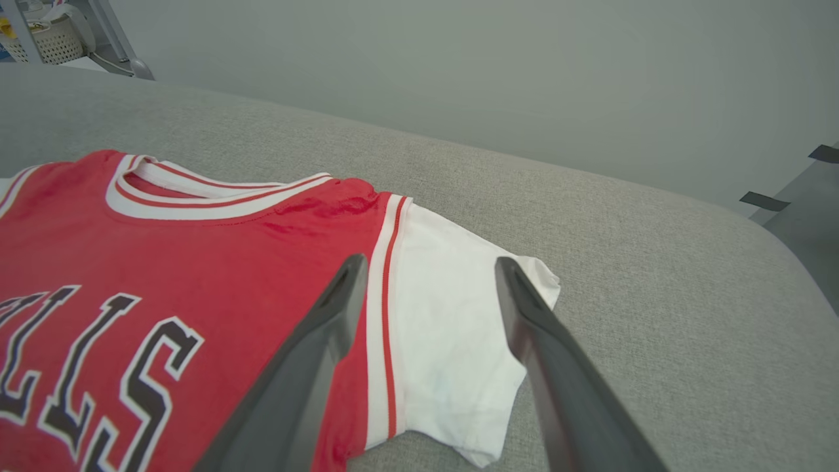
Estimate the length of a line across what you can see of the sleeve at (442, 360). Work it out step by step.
Real span ≈ 12.7 cm
Edges: (417, 430), (486, 240)
Span in pixels = sqrt((486 - 417)^2 + (430 - 240)^2) = 202 px
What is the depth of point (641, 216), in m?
0.283
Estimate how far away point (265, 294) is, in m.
0.170
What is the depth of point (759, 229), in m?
0.311
